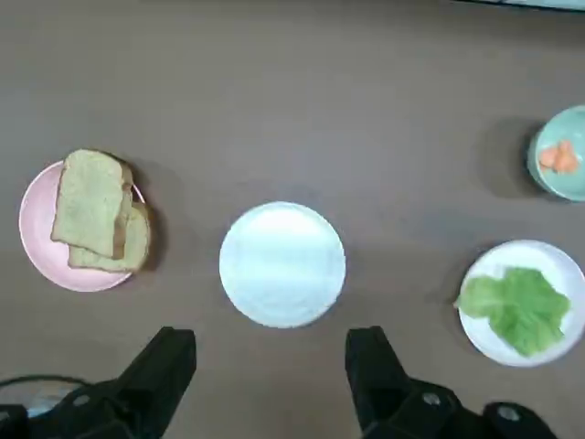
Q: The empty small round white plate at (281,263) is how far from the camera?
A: 53.2 cm
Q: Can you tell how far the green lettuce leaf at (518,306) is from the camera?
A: 51.5 cm
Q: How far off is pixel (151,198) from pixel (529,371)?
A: 63.4 cm
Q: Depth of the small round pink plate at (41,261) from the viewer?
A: 52.8 cm
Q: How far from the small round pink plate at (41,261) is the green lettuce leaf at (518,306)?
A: 71.4 cm
